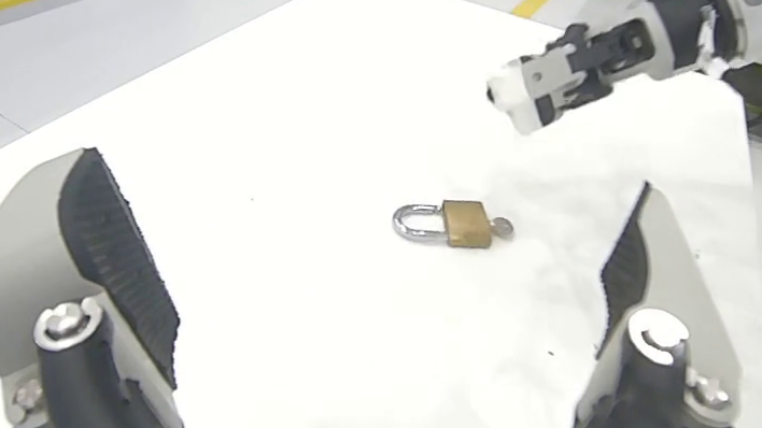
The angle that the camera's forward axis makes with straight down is 46°.
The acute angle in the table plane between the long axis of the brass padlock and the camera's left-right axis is 5°.
